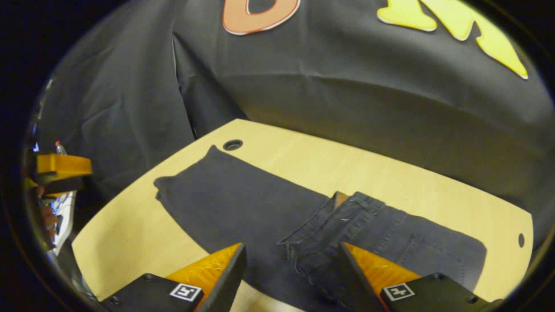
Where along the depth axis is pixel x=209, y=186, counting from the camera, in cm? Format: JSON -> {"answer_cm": 29.9}
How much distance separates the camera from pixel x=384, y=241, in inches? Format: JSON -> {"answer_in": 5.9}
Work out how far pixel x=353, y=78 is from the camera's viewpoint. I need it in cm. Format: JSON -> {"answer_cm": 28.9}
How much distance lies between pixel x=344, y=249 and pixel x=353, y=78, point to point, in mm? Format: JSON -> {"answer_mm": 317}
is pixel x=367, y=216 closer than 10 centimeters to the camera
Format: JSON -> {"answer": false}
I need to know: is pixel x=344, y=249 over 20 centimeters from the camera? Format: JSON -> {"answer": false}
